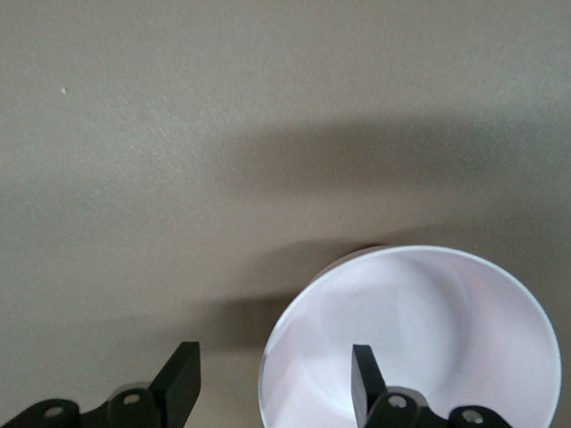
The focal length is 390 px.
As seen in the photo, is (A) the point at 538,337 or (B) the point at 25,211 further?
(B) the point at 25,211

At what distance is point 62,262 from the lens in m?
0.187

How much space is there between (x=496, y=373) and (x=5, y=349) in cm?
23.4

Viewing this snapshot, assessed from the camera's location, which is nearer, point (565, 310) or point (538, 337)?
point (538, 337)

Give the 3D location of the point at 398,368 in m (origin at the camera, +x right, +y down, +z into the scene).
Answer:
(0.056, 0.077, 0.190)

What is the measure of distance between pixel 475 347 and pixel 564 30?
0.146 m

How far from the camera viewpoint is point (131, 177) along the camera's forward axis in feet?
0.591

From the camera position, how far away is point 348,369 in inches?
7.48

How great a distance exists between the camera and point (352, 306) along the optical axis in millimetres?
186

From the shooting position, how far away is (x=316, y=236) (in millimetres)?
182

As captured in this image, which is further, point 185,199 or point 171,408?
point 185,199

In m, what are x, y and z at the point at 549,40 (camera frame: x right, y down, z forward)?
(0.114, -0.075, 0.167)

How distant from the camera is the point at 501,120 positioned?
17.2cm

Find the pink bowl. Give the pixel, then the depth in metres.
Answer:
(428,326), 0.186 metres

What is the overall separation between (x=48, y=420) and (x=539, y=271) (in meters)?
0.202

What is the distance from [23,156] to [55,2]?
0.067 m

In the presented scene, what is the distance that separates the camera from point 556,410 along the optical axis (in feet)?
0.630

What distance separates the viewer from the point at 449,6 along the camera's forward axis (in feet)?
0.545
